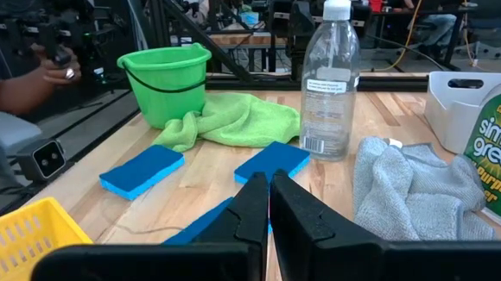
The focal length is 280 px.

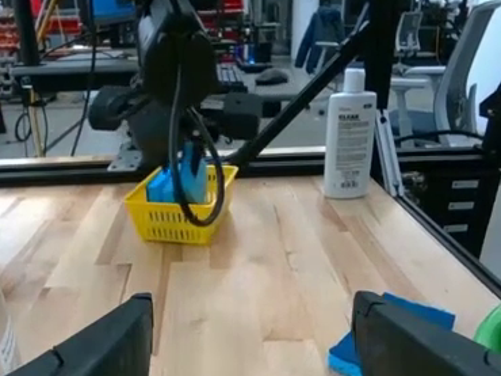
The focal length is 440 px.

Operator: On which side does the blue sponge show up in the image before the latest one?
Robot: Left.
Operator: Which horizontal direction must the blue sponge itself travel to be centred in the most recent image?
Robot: Left.
